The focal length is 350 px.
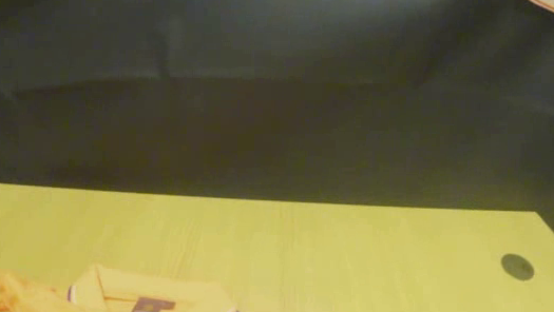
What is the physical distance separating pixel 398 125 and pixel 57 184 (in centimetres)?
55.3

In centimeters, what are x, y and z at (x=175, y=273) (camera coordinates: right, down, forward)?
(-11.2, 14.0, 33.1)

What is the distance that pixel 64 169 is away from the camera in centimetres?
47.7

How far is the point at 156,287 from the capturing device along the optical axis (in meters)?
0.298

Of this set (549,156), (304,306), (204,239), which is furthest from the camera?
(549,156)

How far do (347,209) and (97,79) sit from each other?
1.372ft

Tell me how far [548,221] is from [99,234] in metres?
0.711

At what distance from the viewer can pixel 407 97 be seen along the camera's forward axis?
1.378ft

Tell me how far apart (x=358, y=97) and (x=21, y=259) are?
19.62 inches

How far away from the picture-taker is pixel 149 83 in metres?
0.428

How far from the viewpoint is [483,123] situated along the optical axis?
1.389ft

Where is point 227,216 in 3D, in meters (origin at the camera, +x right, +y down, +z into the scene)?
(-0.066, 0.089, 0.431)

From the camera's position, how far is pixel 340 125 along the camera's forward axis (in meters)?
0.441

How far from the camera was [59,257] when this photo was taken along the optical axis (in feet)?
1.091

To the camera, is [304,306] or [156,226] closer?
[304,306]

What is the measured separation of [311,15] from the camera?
0.387 metres

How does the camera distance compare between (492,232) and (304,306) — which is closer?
(304,306)
